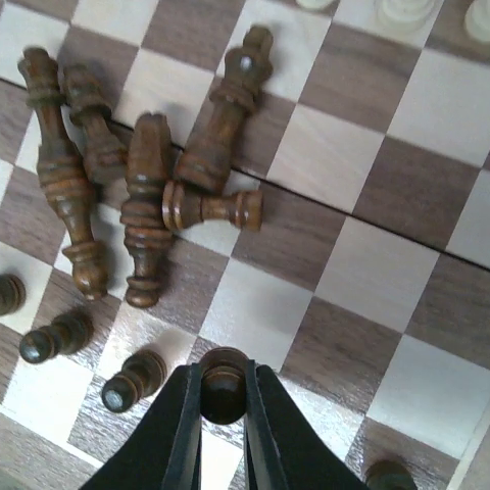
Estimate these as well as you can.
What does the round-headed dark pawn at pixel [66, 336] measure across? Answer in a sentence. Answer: From the image, the width of the round-headed dark pawn at pixel [66, 336] is estimated at 1.0 cm.
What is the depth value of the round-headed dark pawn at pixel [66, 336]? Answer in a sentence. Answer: The distance from the camera to the round-headed dark pawn at pixel [66, 336] is 13.5 cm.
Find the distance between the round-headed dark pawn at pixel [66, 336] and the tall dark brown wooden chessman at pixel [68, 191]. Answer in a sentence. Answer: The round-headed dark pawn at pixel [66, 336] and the tall dark brown wooden chessman at pixel [68, 191] are 4.9 cm apart.
